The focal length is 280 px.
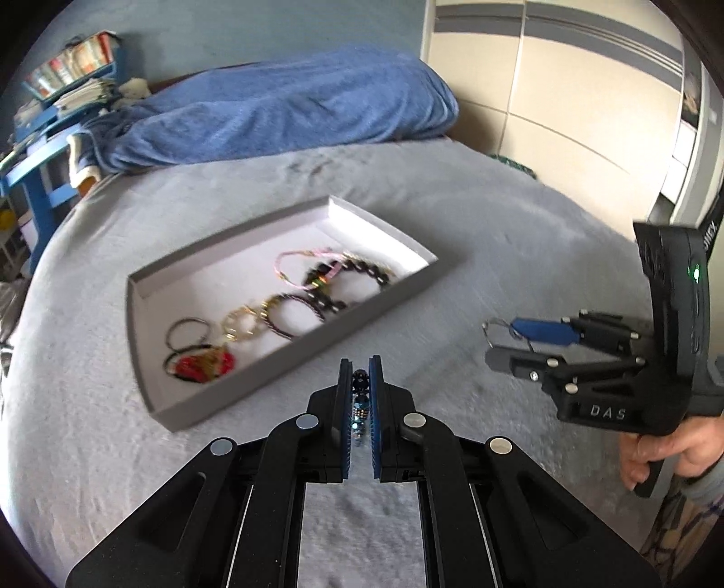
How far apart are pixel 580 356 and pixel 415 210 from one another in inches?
13.10

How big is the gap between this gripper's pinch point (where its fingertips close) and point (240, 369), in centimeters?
9.0

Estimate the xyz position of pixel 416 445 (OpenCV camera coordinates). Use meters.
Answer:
(0.015, 0.040, 0.068)

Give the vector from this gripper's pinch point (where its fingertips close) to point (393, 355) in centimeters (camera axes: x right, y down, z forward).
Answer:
(2.7, 1.3, 10.0)

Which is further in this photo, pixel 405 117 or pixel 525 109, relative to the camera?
pixel 525 109

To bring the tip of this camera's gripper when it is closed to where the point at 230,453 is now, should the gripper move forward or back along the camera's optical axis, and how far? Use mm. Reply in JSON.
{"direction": "back", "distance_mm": 72}

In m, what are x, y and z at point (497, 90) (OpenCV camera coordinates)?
(0.747, -1.158, 1.085)

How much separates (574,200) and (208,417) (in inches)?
58.14

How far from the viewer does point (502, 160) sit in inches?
44.28

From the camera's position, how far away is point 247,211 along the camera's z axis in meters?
0.402

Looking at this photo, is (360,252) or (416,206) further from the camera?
(416,206)

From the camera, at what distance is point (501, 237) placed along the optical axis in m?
0.398

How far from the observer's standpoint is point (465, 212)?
0.454m

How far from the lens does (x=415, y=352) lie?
0.235 m

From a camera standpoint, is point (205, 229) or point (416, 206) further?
point (416, 206)

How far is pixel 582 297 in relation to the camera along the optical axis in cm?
30.7

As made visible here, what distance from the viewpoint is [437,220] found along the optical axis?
41.9cm

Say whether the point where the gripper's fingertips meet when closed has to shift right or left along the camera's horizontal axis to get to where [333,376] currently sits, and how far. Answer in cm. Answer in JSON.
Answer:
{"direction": "left", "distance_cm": 2.3}

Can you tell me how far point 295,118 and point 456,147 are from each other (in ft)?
1.838

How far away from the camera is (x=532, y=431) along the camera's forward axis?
178mm

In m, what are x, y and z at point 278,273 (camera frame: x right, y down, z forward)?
(-0.091, -0.027, 0.295)

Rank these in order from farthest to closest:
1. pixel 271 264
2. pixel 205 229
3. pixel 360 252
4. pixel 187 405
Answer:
pixel 205 229, pixel 360 252, pixel 271 264, pixel 187 405

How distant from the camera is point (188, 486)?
4.5cm

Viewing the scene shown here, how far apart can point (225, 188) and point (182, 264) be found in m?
0.277

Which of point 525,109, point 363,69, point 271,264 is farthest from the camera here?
point 525,109

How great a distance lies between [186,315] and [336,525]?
0.770 ft

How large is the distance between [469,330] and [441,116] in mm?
896
